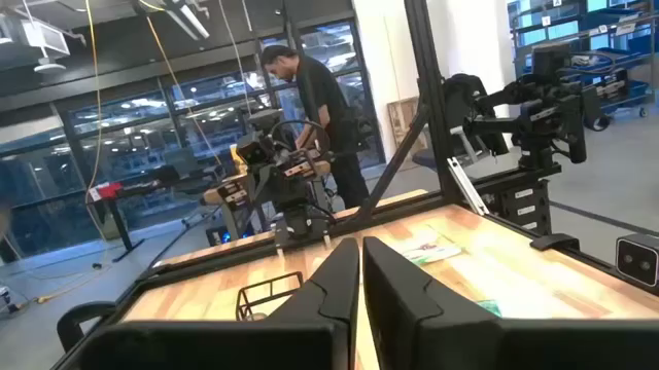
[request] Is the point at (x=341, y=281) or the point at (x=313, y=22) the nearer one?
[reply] point at (x=341, y=281)
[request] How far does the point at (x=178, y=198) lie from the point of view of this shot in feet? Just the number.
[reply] 13.6
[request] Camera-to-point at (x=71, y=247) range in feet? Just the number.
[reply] 13.7
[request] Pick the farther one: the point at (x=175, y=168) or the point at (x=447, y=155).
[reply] point at (x=175, y=168)
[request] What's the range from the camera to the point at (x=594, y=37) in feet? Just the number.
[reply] 12.3
